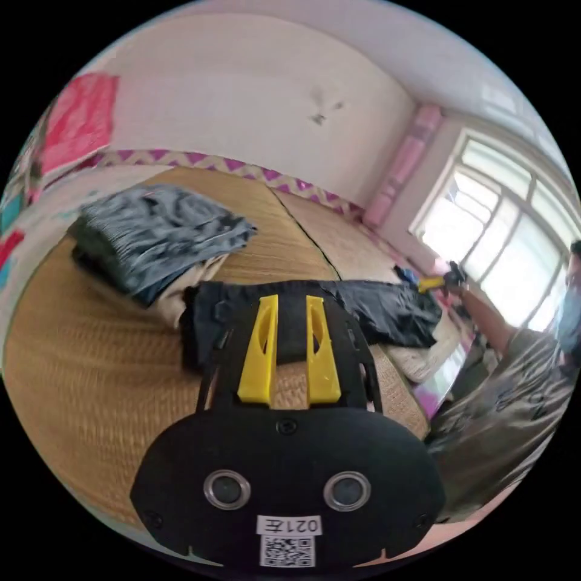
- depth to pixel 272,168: 2.251 metres.
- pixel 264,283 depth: 0.603 metres.
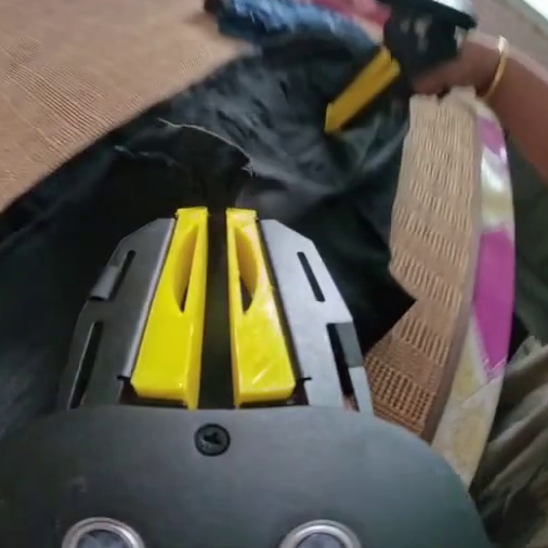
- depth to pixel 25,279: 0.309 metres.
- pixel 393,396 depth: 0.421 metres.
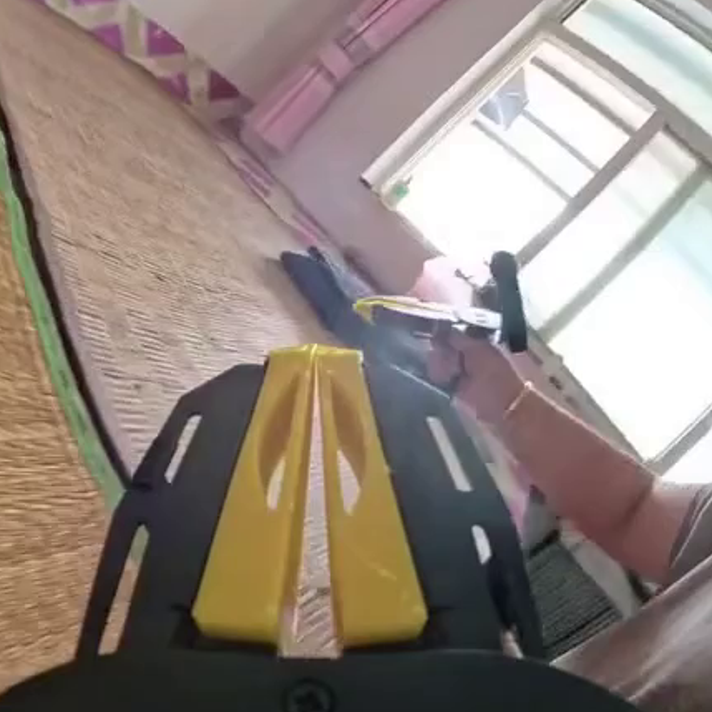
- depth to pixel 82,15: 1.941 metres.
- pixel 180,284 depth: 0.792 metres.
